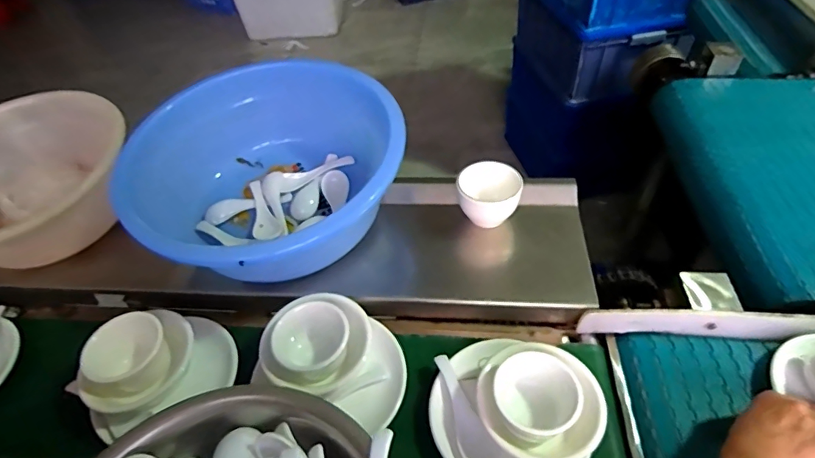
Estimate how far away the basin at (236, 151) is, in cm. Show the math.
Endpoints: (111, 173), (397, 173)
Physical size ≈ 35.3 cm
Size in pixels = 397 - 111 = 286 px
Focal length ≈ 470 px
Depth = focal length * physical size / size in pixels = 470 * 35.3 / 286 = 58.0 cm
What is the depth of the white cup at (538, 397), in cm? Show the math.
Endpoints: (536, 351), (536, 444)
Physical size ≈ 8.9 cm
Size in pixels = 444 - 351 = 93 px
Depth = focal length * physical size / size in pixels = 470 * 8.9 / 93 = 45.0 cm
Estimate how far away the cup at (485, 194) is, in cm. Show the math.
Endpoints: (456, 185), (524, 185)
Physical size ≈ 8.5 cm
Size in pixels = 524 - 456 = 68 px
Depth = focal length * physical size / size in pixels = 470 * 8.5 / 68 = 58.8 cm
